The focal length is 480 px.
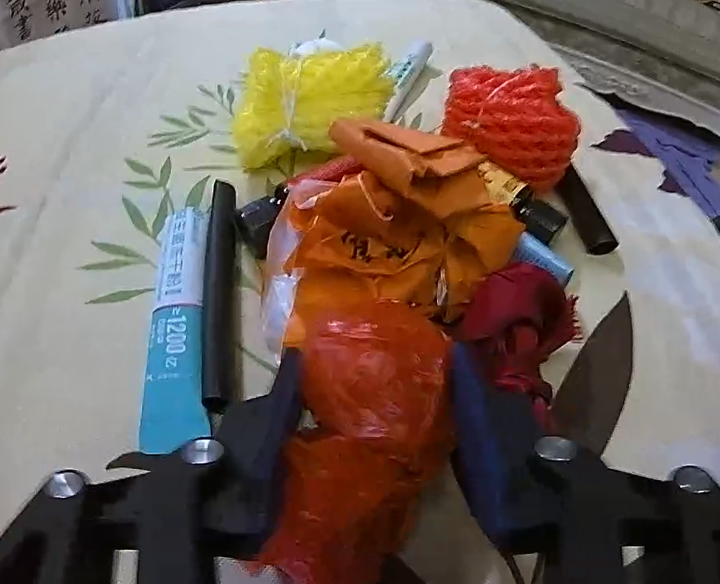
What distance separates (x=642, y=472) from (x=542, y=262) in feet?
0.271

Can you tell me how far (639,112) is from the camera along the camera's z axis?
1422 mm

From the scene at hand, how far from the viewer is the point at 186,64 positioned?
0.943ft

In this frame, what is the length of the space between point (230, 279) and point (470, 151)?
0.095 metres

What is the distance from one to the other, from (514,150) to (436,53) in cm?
15.6

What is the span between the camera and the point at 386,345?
10.9 cm

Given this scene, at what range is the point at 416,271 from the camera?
15.4 cm

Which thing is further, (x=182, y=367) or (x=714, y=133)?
(x=714, y=133)

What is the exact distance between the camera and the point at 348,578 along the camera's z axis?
92 mm

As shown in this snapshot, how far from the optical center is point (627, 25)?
1.195 m

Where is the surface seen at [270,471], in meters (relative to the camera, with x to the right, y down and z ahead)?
(-0.015, 0.031, 0.077)

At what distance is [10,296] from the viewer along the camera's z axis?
0.161 meters

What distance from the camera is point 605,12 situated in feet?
3.961

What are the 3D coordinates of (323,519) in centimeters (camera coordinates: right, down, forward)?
(-0.7, 4.6, 8.8)

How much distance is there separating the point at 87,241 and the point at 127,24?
0.941 feet

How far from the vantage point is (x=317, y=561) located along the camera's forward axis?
0.284ft

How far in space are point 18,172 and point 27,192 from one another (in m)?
0.027

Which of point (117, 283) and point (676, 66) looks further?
point (676, 66)

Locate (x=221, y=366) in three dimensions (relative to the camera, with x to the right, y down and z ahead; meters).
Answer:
(-0.043, 0.024, 0.144)

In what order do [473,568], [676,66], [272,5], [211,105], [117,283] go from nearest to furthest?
[473,568]
[117,283]
[211,105]
[272,5]
[676,66]

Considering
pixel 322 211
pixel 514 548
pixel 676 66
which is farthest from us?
pixel 676 66

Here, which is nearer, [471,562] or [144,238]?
[471,562]

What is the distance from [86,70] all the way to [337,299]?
0.293 metres
